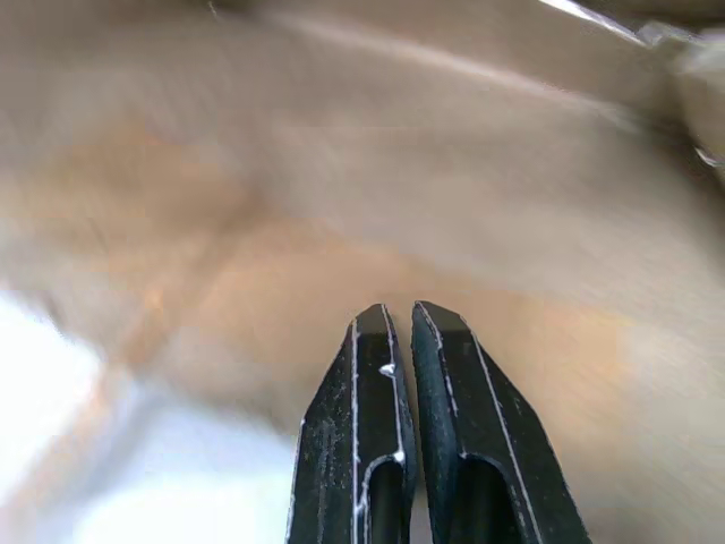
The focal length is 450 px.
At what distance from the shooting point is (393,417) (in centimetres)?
6.4

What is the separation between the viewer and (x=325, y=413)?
0.068 metres

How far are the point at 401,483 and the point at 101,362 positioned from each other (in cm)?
6.5

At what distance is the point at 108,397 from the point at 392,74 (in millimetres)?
118

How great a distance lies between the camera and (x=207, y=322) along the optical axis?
0.093 meters

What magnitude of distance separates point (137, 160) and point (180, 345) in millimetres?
51

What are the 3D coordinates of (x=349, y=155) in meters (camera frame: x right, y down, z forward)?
(-0.002, -0.033, 0.124)

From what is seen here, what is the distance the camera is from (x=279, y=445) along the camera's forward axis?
8.6 cm

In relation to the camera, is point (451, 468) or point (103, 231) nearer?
point (451, 468)

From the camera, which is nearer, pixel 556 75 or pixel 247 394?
pixel 247 394

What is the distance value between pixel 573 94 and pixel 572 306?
0.077 meters

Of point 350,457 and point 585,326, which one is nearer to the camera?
point 350,457

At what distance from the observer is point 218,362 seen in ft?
0.296

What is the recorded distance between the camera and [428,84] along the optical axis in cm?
14.0

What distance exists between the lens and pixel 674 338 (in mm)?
107

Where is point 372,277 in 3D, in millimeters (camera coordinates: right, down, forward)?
(3, 1, 108)

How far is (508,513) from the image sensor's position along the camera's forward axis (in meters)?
0.058

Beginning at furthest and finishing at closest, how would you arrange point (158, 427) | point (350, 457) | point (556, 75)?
point (556, 75), point (158, 427), point (350, 457)

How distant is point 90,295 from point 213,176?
1.56 inches

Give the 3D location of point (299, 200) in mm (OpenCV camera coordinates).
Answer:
(-15, -19, 115)

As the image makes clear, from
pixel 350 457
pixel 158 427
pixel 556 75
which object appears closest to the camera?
pixel 350 457

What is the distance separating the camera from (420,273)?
10.9cm
